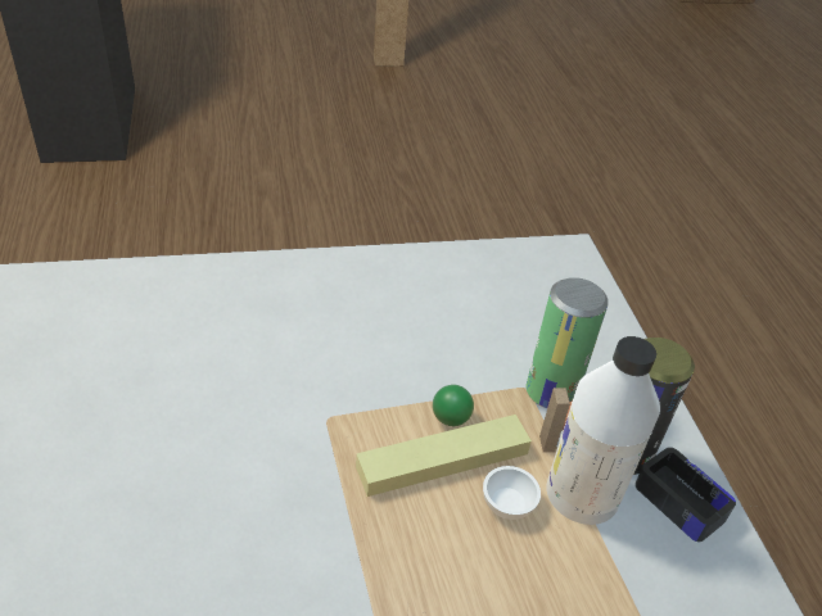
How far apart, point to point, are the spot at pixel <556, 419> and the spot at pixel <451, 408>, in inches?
about 4 in
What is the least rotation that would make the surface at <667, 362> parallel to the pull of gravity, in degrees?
about 90 degrees
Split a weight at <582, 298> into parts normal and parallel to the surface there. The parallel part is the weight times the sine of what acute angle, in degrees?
about 0 degrees
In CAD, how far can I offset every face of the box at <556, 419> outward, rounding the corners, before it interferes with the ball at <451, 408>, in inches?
about 3 in
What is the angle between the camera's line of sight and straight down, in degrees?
about 48 degrees
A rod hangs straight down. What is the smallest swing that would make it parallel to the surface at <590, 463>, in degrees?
about 0 degrees
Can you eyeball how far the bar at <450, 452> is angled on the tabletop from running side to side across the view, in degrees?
about 20 degrees
